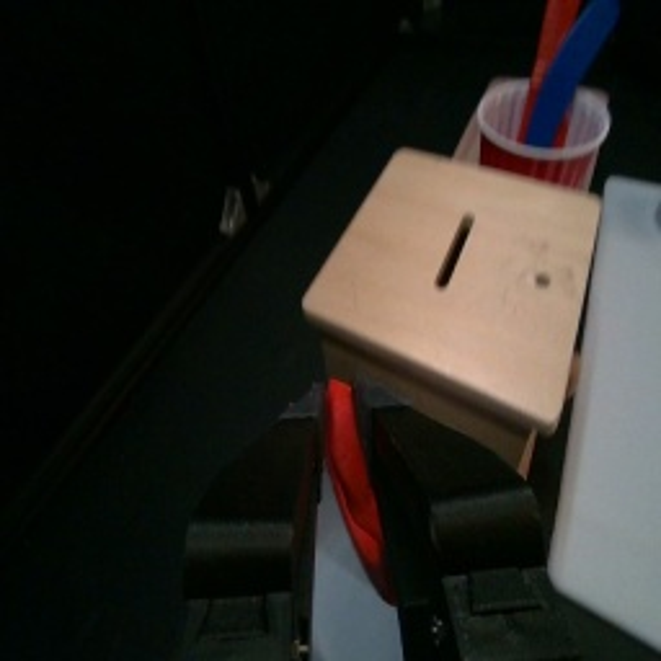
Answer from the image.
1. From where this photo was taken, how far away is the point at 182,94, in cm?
38.2 cm
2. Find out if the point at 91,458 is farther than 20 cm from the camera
yes
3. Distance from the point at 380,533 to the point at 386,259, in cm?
11.9 cm
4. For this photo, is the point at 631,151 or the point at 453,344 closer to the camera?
the point at 453,344
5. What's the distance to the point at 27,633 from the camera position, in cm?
28.0 cm
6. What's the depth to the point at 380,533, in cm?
12.0 cm
